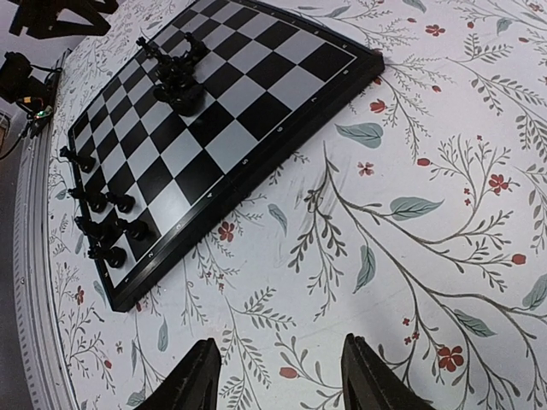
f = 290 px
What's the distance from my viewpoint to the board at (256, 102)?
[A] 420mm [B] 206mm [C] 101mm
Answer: B
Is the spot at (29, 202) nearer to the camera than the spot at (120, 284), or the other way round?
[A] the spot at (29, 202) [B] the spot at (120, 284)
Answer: B
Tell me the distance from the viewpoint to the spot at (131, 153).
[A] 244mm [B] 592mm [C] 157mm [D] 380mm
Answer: A
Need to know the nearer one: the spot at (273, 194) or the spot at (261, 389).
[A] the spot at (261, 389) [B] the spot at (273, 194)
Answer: A
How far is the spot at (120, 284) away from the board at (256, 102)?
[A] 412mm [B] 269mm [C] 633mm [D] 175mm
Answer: D
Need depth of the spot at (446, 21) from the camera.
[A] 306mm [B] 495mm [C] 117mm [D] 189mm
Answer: D
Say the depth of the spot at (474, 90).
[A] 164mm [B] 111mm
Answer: A
